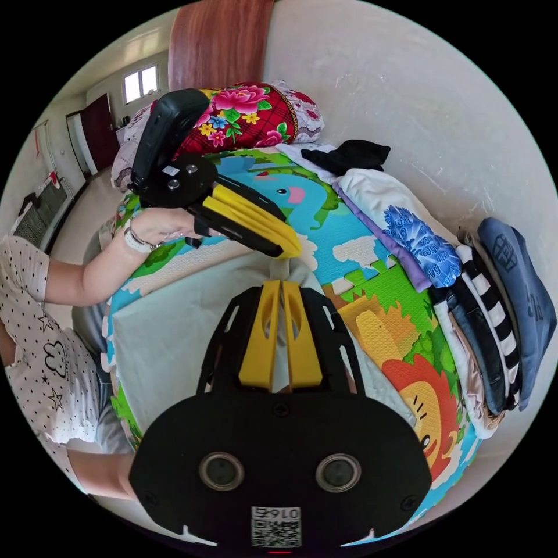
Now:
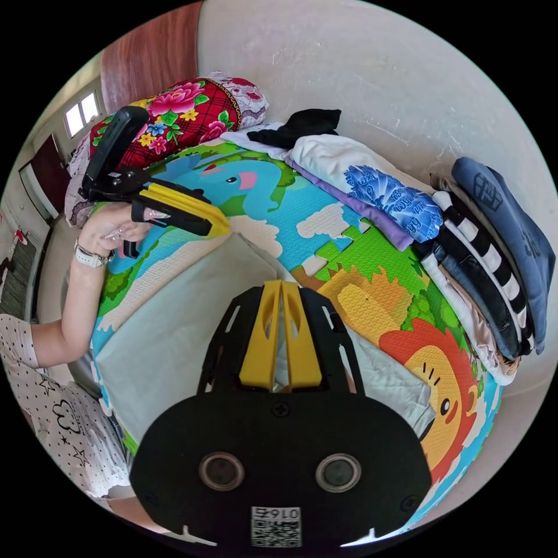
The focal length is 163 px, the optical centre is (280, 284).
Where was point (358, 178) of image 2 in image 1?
[396, 219]
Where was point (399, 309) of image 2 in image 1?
[405, 342]
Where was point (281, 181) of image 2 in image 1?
[325, 204]
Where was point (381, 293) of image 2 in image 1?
[393, 325]
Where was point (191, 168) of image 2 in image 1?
[245, 169]
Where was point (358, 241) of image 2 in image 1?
[383, 275]
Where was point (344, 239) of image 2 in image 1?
[371, 269]
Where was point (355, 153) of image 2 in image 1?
[396, 194]
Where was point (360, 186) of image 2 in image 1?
[395, 227]
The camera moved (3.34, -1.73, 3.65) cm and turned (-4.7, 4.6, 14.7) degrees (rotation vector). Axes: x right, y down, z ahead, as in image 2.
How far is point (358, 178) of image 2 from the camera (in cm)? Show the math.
Match in image 1: (396, 219)
Lens distortion: too large to triangulate
Depth by eye ≈ 30.0 cm
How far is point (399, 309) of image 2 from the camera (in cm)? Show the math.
Match in image 1: (405, 342)
Lens distortion: too large to triangulate
Depth by eye ≈ 27.5 cm
